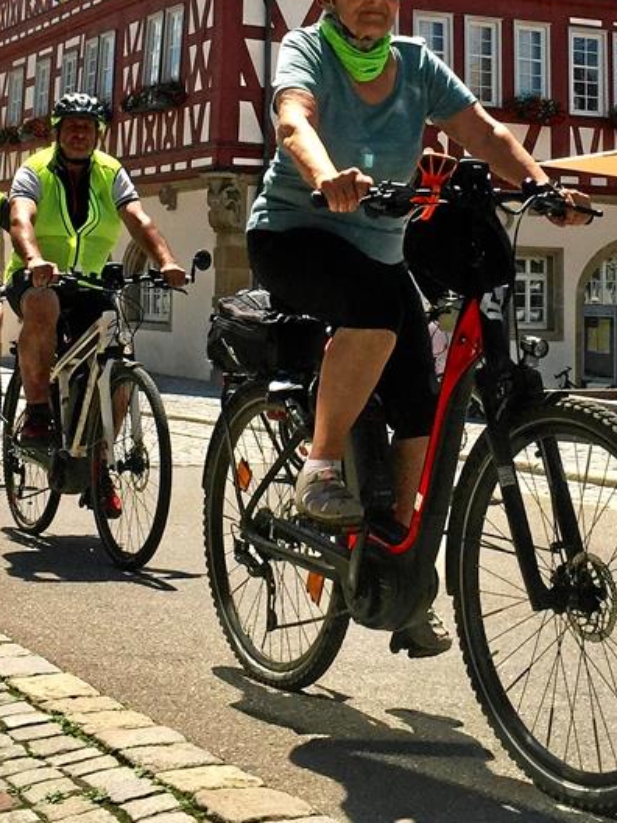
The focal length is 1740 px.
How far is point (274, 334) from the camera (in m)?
4.695
